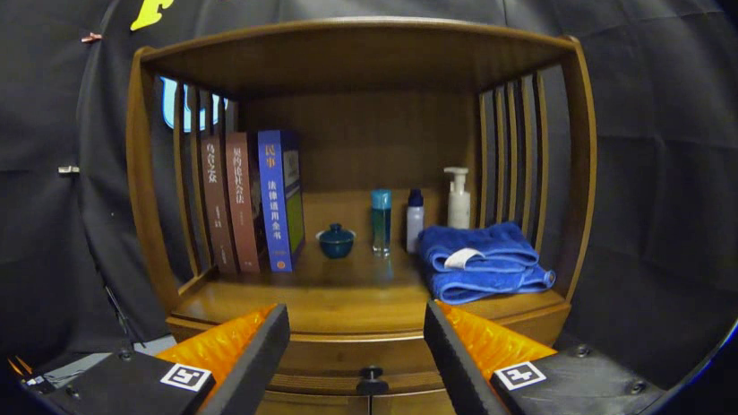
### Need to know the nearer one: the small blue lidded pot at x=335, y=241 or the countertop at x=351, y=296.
The countertop.

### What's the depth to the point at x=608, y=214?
698 millimeters.

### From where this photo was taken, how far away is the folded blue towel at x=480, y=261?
371 millimeters.

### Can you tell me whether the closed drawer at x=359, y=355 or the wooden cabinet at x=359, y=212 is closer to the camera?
The closed drawer.

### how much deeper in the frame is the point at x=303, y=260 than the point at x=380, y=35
262 millimeters.

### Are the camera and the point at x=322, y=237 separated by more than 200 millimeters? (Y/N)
Y.

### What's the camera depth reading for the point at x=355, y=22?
243 millimeters.

